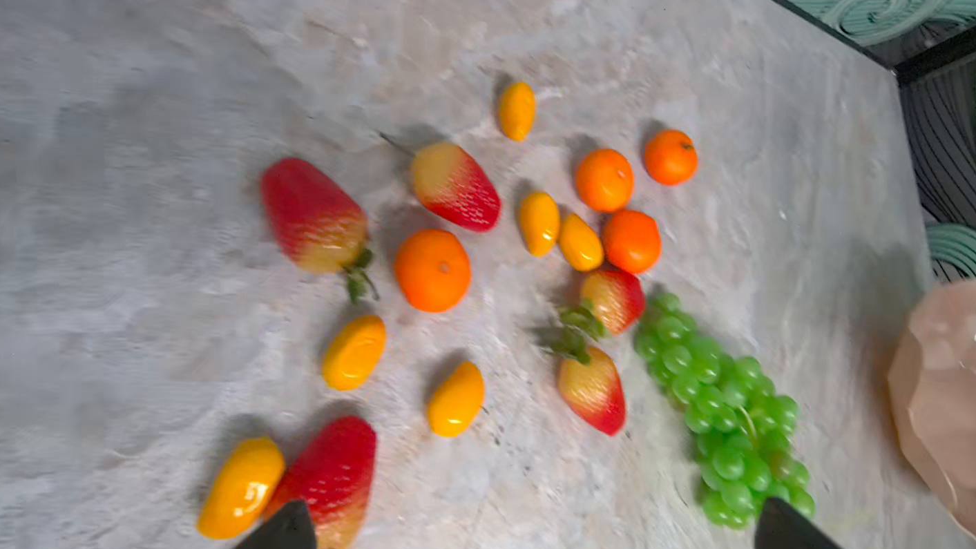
> The gripper needs to line up with the red strawberry at pixel <451, 184>; what side-to-side move does that take, in inches?
left 1.9
> Operator question: is the tangerine at pixel <432, 270> on the right of the gripper?
nope
> Project the fingertip-to-red strawberry at pixel <451, 184> vector onto the approach axis: how long is it, in inches?
7.4
> What's the along-axis gap between the gripper tips and the tangerine at pixel <432, 270>, in inches?
6.0
